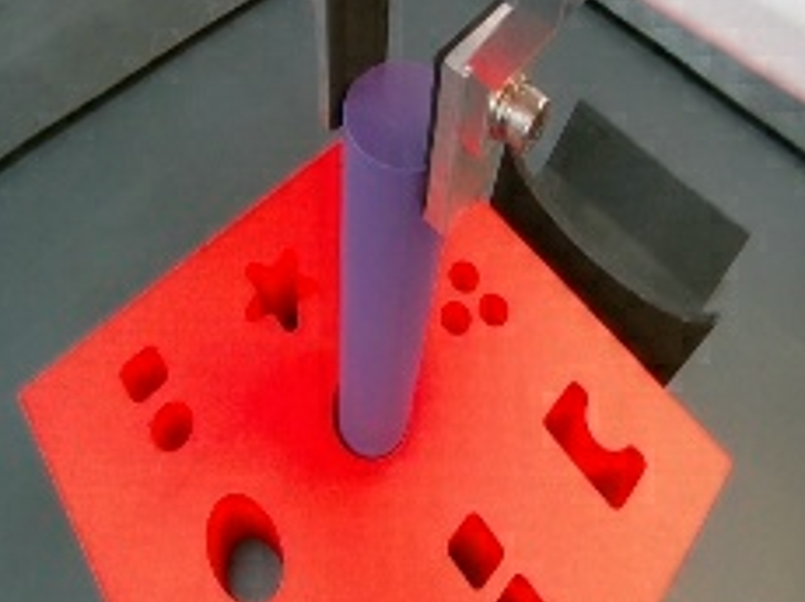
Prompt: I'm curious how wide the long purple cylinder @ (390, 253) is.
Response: 2.9 cm

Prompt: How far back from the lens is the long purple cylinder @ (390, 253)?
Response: 15.6 cm

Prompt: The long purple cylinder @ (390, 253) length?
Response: 12.8 cm

